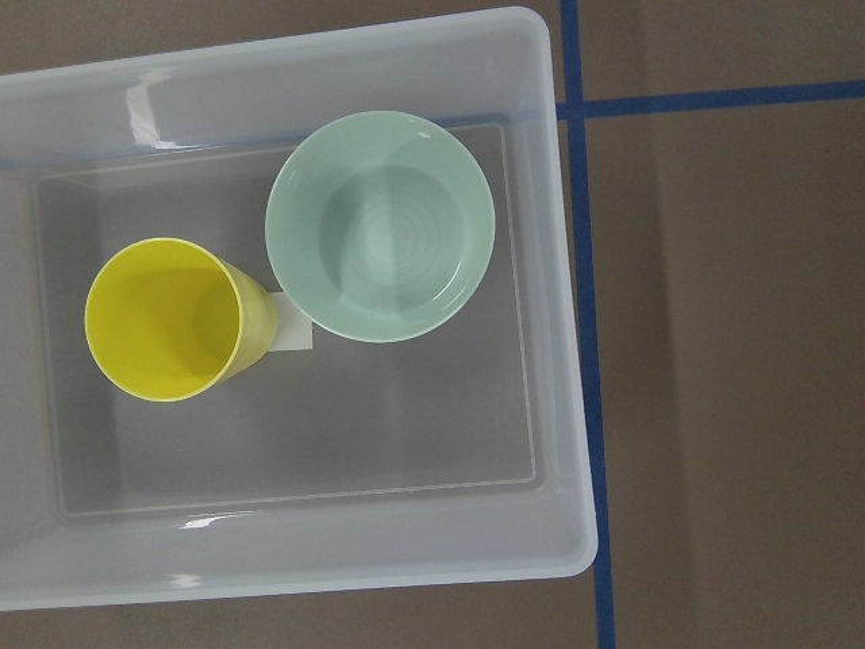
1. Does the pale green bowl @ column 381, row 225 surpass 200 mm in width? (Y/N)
N
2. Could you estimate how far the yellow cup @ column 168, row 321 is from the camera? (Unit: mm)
351 mm
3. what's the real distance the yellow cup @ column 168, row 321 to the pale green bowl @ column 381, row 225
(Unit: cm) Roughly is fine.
13 cm
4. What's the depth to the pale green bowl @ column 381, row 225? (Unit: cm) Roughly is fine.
37 cm
